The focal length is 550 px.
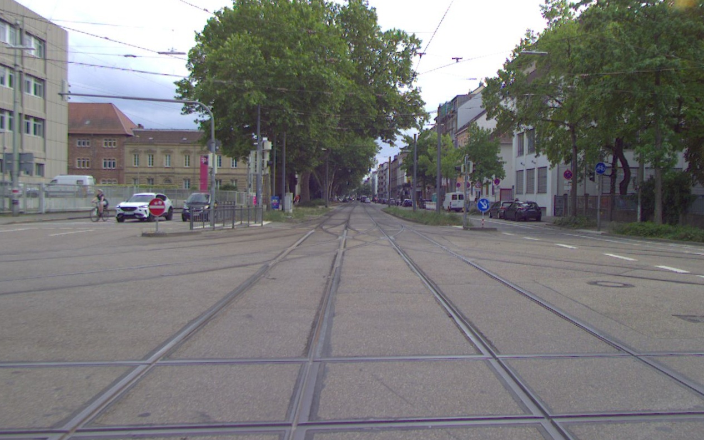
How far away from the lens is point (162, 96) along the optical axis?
24210 millimetres

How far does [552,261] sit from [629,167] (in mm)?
30116

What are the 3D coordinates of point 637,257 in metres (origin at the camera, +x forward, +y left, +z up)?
(13.58, -7.05, -0.88)

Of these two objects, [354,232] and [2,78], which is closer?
[354,232]

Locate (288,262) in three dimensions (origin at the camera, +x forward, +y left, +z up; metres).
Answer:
(11.92, 1.36, -0.87)

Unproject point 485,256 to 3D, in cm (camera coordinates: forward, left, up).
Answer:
(1351, -328, -86)

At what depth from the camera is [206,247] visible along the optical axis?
14.8 meters

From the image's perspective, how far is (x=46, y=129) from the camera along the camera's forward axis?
2681 inches

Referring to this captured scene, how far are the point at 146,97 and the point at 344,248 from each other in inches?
551

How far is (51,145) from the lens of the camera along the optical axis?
227 feet

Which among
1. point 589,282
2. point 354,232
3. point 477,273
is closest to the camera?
point 589,282

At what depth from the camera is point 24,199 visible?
35056 millimetres

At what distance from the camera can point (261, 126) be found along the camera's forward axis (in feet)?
130

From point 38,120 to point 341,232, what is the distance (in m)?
59.6

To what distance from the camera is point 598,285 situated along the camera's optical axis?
364 inches

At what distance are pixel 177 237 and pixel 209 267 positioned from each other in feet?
24.7

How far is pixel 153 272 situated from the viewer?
404 inches

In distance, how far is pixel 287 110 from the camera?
33853mm

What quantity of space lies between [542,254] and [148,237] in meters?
11.8

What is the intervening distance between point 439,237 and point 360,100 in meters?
34.0

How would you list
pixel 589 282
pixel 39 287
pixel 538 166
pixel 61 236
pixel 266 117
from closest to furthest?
1. pixel 39 287
2. pixel 589 282
3. pixel 61 236
4. pixel 266 117
5. pixel 538 166

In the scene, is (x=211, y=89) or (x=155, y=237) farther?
(x=211, y=89)
